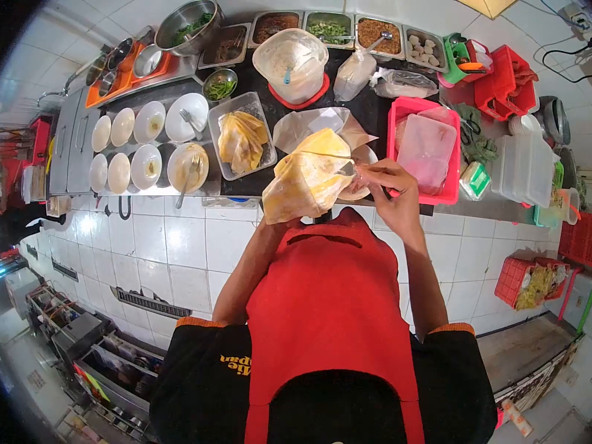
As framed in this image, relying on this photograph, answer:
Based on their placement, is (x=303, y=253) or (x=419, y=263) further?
(x=303, y=253)

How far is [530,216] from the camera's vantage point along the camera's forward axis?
2.102ft

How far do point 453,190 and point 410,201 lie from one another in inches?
14.67

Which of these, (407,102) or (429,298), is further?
(407,102)

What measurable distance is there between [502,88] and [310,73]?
67.9 centimetres

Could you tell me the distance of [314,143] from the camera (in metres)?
0.35

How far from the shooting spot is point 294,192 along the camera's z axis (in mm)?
369

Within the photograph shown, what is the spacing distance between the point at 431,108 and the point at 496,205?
1.602 feet

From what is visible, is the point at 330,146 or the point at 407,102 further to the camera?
the point at 407,102

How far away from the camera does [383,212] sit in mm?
345

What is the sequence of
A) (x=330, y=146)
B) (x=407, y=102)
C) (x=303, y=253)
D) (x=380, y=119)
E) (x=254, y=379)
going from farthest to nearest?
(x=380, y=119) > (x=407, y=102) > (x=303, y=253) > (x=330, y=146) > (x=254, y=379)

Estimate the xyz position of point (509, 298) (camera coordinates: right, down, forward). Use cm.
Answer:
(189.3, 68.6, 126.5)

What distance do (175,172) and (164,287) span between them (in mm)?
1537

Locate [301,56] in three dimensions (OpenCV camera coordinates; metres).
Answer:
(0.003, -0.453, 0.504)

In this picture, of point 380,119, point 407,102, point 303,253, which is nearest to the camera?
point 303,253

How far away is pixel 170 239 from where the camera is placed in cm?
171.1

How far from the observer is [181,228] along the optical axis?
67.08 inches

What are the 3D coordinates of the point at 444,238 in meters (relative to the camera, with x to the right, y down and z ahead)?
(1.181, 0.131, 1.539)

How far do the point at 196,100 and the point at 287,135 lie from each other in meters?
0.34

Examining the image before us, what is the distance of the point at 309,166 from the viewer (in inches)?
14.28

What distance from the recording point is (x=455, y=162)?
1.767ft

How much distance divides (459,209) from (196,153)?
91.8 centimetres

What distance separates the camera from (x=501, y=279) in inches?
57.35
